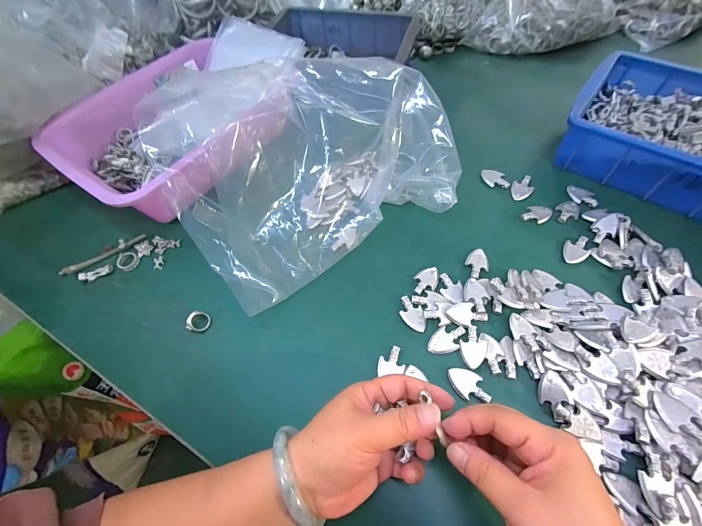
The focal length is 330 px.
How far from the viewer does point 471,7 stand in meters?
0.576

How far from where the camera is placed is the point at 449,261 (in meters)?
0.375

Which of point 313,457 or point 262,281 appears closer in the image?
point 313,457

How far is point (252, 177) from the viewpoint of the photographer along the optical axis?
1.306 feet

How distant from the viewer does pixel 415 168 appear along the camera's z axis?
411 millimetres

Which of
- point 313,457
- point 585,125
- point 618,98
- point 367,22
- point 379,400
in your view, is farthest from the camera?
point 367,22

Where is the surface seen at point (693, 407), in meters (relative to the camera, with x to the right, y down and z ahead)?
(0.272, 0.115, 0.262)

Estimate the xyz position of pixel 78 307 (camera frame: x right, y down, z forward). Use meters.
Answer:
(-0.306, 0.050, 0.371)

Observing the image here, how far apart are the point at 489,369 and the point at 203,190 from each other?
1.177ft

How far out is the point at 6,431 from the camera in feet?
1.942

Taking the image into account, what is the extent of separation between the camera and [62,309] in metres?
0.370

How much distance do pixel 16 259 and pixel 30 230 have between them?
4.9 cm

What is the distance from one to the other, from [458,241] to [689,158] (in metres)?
0.245

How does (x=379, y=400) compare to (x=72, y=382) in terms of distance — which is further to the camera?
(x=72, y=382)

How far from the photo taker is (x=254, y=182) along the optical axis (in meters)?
0.400

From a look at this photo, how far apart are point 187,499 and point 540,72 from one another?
72.0 centimetres

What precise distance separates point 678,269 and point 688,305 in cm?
3.9

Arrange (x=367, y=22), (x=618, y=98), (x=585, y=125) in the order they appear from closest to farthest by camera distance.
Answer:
(x=585, y=125), (x=618, y=98), (x=367, y=22)

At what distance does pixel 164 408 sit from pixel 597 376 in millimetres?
391

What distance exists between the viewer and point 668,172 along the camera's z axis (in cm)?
36.1

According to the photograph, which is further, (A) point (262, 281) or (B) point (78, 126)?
(B) point (78, 126)

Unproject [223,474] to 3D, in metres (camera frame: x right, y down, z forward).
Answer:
(-0.090, 0.149, 0.232)

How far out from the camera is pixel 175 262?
0.396 meters
